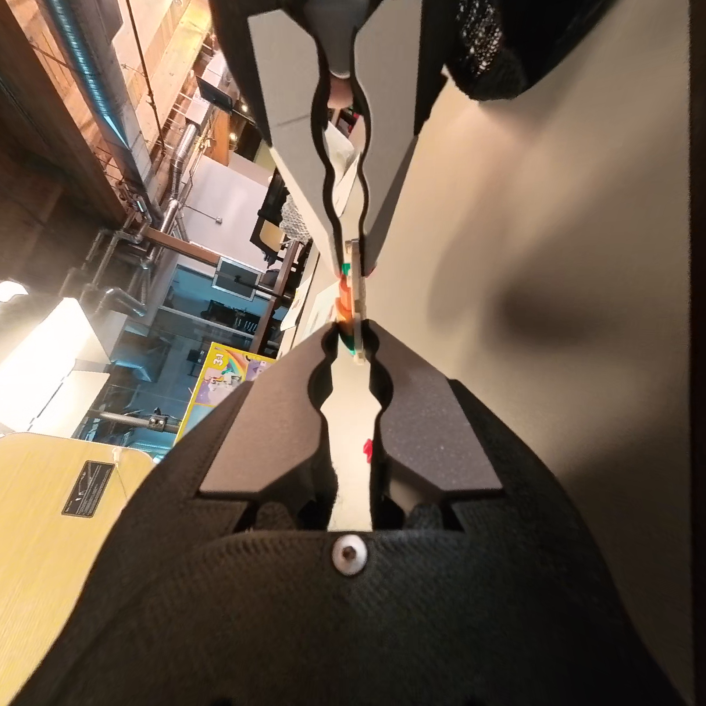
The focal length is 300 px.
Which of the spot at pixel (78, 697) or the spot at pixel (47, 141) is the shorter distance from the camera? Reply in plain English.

The spot at pixel (78, 697) and the spot at pixel (47, 141) differ in depth, and the closer of them is the spot at pixel (78, 697).

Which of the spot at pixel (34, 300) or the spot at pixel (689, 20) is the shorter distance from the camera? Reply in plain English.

The spot at pixel (34, 300) and the spot at pixel (689, 20) differ in depth, and the closer of them is the spot at pixel (689, 20).

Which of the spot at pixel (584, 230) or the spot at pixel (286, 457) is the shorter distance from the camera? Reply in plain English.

The spot at pixel (584, 230) and the spot at pixel (286, 457) differ in depth, and the closer of them is the spot at pixel (286, 457).

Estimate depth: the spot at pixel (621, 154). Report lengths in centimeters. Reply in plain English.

The spot at pixel (621, 154) appears at a camera distance of 11cm.

